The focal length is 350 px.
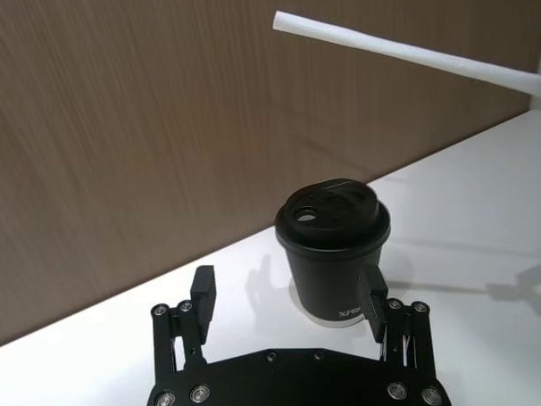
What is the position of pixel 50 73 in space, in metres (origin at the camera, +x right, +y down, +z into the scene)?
(-0.173, -0.102, 0.276)

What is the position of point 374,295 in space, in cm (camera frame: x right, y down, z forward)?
(5.0, 4.5, 16.8)

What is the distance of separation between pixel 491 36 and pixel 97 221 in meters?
0.573

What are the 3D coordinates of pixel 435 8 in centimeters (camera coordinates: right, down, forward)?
(20.5, -24.2, 43.0)

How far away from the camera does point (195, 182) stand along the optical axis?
0.371 m

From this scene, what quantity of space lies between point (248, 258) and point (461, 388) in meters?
0.233

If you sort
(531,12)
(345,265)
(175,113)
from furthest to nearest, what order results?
(531,12) → (175,113) → (345,265)

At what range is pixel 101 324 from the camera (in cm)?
34.4

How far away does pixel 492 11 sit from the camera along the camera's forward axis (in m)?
0.479

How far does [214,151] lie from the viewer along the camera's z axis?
36.7 cm

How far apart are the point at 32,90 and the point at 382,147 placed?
1.307ft

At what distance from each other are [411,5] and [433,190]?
22.5 cm

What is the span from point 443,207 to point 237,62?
285 millimetres

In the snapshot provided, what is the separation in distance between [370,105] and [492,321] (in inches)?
11.03

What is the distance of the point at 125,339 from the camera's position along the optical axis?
0.321 meters

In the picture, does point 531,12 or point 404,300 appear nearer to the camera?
point 404,300

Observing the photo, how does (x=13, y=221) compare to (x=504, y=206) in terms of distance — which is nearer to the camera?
(x=13, y=221)

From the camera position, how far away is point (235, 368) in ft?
0.445

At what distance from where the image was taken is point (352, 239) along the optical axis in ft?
0.798

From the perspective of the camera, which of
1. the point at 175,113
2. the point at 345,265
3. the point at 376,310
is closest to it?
the point at 376,310

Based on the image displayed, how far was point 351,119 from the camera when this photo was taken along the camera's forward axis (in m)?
0.435

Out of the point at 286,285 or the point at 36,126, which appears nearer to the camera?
the point at 36,126

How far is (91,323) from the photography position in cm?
34.8
